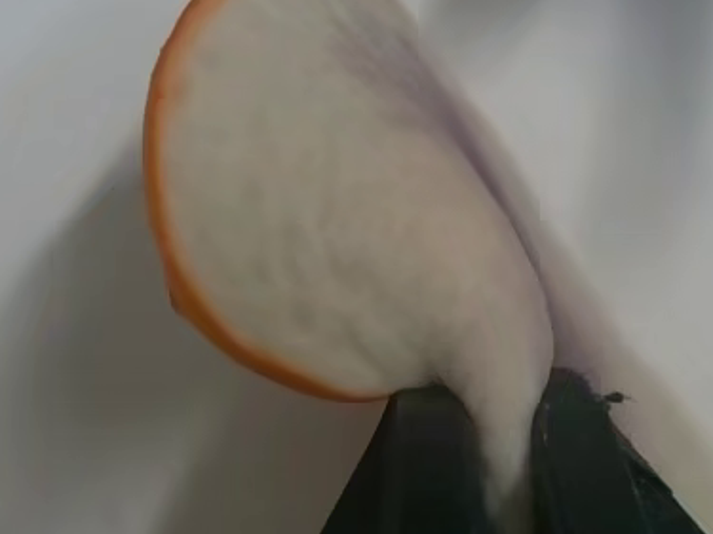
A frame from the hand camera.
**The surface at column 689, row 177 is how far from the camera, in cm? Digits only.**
24.2

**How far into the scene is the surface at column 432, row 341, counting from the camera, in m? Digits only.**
0.080

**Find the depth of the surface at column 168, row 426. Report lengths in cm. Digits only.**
12.5

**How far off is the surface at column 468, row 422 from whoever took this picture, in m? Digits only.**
0.074

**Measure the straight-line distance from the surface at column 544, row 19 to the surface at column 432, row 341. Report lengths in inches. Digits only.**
8.1

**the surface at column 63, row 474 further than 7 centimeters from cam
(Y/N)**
Y

